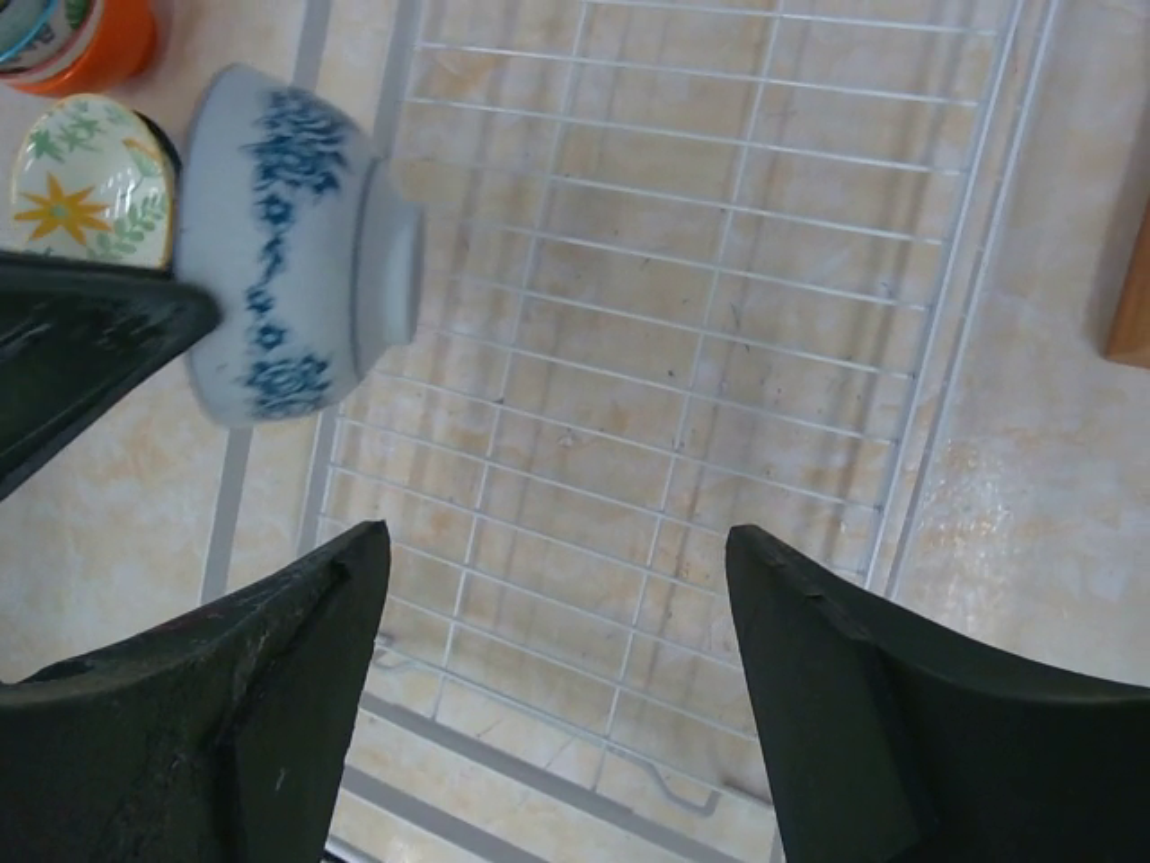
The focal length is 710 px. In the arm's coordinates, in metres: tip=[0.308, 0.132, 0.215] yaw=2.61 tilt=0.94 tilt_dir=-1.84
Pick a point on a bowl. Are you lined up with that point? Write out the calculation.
Bowl: at (297, 232)
Going straight down, the gripper lands at: (700, 489)
Offset right in the image ≈ -0.082 m
Offset up in the image ≈ 0.076 m
Image right, in the arm's axes = (cos(yaw), sin(yaw)) = (cos(2.61), sin(2.61)) = (-0.862, 0.507)
Image up, in the arm's axes = (-sin(yaw), cos(yaw)) = (-0.507, -0.862)
Move = offset right × image right + offset up × image up = -0.082 × (-0.862, 0.507) + 0.076 × (-0.507, -0.862) = (0.032, -0.107) m
New position = tip + move = (0.308, 0.132) + (0.032, -0.107) = (0.340, 0.025) m
Length of the move = √(0.032² + (-0.107)²) = 0.112 m
Lined up (within 0.02 m)? 0.112 ≥ 0.02, so no
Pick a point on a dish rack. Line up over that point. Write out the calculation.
Dish rack: at (696, 322)
Going straight down, the gripper lands at: (700, 489)
Offset right in the image ≈ -0.002 m
Offset up in the image ≈ 0.080 m
Image right, in the arm's axes = (cos(yaw), sin(yaw)) = (cos(2.61), sin(2.61)) = (-0.862, 0.507)
Image up, in the arm's axes = (-sin(yaw), cos(yaw)) = (-0.507, -0.862)
Move = offset right × image right + offset up × image up = -0.002 × (-0.862, 0.507) + 0.080 × (-0.507, -0.862) = (-0.039, -0.070) m
New position = tip + move = (0.308, 0.132) + (-0.039, -0.070) = (0.269, 0.062) m
Length of the move = √((-0.039)² + (-0.070)²) = 0.080 m
Lined up already (within 0.02 m)? 0.080 ≥ 0.02, so no
